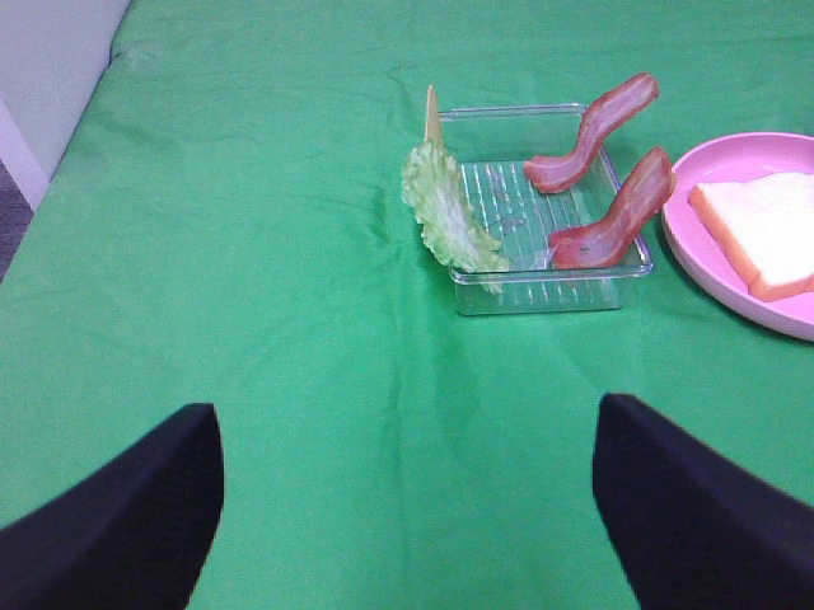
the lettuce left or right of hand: Right.
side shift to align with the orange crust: Right: 249mm.
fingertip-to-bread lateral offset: Right: 269mm.
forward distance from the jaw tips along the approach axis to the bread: 351mm.
